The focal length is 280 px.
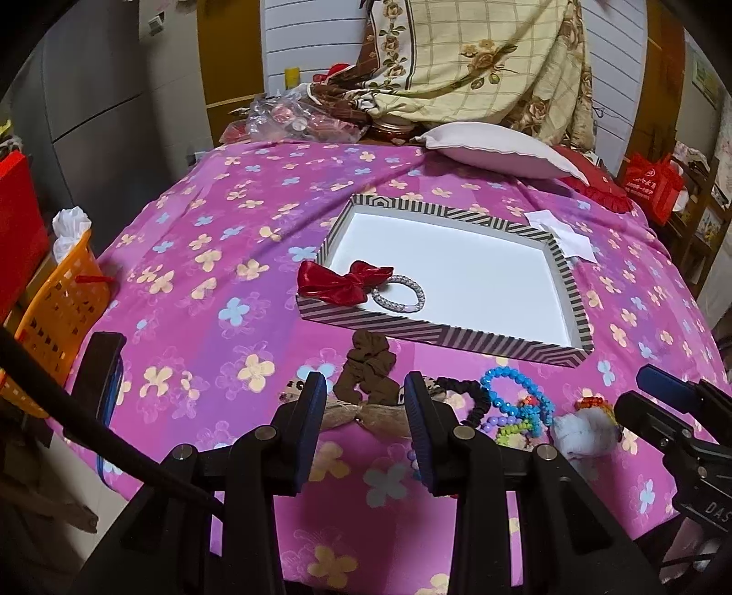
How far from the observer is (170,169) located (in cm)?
120.0

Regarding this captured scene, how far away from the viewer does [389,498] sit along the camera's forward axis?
18.6cm

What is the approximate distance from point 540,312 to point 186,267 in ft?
1.57

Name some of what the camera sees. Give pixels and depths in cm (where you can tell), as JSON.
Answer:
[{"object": "striped tray", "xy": [449, 340], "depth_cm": 26.7}, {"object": "silver hair band", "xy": [398, 298]}, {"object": "brown scrunchie", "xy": [367, 362], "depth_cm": 23.8}, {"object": "red bow", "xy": [343, 283], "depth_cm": 28.2}, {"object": "beige bow", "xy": [376, 418], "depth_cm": 20.0}, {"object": "orange basket", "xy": [60, 298]}]

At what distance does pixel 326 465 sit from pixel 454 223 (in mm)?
372

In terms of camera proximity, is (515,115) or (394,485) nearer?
(394,485)

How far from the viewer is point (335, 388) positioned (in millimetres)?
233

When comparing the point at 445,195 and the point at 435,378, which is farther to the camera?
the point at 445,195

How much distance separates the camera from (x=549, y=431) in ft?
0.70

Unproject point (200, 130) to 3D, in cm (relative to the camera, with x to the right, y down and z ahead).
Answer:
(-88.9, -94.7, 109.0)

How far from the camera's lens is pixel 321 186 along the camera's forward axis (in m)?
0.51

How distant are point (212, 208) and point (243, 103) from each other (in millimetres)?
925

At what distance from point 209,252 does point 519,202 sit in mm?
591

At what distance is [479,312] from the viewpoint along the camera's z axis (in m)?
0.31

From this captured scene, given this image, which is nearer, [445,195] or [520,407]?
[520,407]

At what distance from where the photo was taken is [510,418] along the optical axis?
221mm

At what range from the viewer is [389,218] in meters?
0.43

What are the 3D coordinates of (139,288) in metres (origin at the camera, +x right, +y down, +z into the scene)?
(-0.342, -0.029, 0.323)
